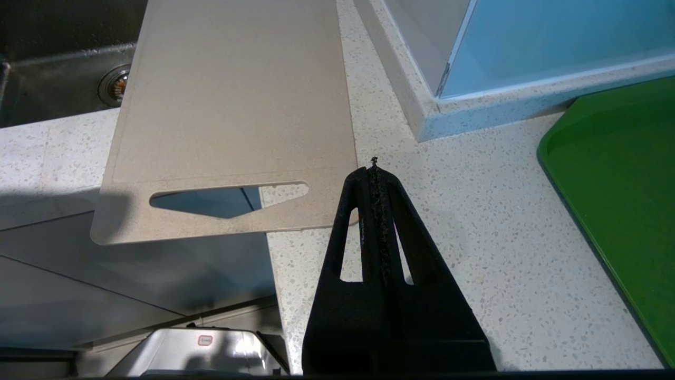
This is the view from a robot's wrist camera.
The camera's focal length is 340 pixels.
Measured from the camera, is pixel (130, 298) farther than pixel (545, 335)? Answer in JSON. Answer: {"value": true}
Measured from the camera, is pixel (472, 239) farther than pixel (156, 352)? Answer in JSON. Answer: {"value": false}
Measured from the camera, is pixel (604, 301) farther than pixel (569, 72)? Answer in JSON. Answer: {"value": false}
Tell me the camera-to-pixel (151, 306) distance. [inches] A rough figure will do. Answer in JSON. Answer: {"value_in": 31}
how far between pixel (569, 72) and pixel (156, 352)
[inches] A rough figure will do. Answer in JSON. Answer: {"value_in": 37}
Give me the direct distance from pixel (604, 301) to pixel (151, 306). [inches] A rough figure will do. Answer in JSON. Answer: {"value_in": 33}
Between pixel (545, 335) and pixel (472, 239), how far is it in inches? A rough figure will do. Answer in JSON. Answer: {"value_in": 4}
